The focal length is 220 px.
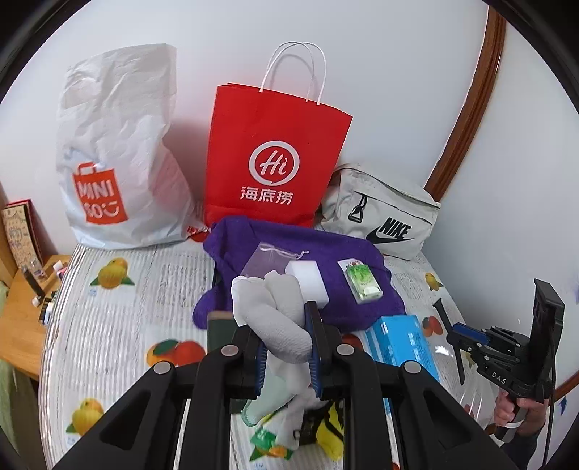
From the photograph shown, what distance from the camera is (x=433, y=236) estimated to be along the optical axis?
2.262ft

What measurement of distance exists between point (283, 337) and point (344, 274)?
35.9cm

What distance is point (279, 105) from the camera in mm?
284

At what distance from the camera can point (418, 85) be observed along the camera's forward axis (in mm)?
390

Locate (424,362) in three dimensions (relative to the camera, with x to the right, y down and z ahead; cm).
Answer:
(21.7, 17.3, 26.6)

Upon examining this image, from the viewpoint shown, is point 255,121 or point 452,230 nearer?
point 255,121

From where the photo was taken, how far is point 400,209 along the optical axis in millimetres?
476

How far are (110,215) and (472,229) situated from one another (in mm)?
911

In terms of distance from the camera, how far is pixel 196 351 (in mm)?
259

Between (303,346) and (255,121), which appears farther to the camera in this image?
(255,121)

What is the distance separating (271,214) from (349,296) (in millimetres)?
217

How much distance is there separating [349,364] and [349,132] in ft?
1.77

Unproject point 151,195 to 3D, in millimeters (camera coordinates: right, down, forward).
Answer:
(-184, -77, 259)

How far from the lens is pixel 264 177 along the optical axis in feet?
1.22

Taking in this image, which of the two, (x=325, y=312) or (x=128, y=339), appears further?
(x=325, y=312)

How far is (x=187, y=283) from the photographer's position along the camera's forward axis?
1.077 ft

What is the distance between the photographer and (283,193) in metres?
0.40
